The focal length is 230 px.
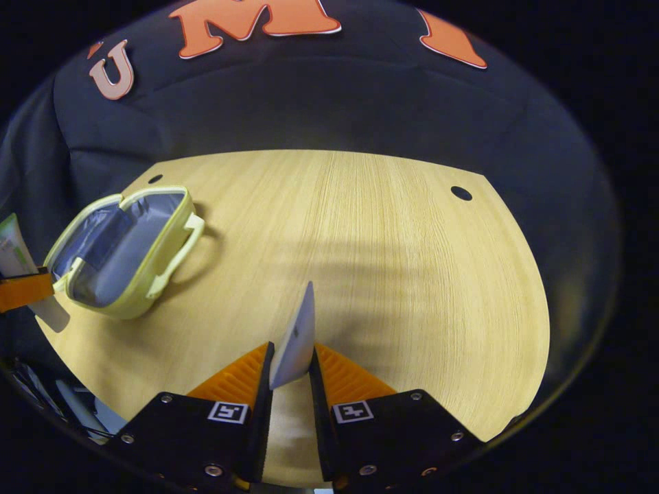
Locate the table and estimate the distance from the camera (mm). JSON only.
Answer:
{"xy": [381, 274], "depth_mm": 313}

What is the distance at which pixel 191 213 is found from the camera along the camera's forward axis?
327mm

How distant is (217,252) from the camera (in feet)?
1.092

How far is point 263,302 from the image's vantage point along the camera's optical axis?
276mm

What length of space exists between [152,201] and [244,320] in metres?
0.374

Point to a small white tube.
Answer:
[298, 337]

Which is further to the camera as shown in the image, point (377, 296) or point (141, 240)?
point (141, 240)

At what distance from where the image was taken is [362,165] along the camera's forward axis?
1.691 feet

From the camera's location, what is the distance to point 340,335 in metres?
0.250

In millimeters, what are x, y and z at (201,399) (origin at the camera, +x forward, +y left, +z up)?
(56, 46, -69)

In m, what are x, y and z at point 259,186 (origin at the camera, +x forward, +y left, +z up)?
(0.456, 0.149, 0.154)

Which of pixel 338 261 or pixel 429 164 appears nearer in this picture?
pixel 338 261

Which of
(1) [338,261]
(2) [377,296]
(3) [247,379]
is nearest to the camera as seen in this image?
(3) [247,379]

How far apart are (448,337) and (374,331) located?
0.362ft

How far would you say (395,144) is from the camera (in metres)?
0.500

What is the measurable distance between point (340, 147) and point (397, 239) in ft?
1.130

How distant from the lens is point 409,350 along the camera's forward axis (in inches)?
9.34

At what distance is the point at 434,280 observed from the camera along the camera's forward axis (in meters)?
0.307

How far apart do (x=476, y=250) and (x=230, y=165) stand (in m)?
0.627
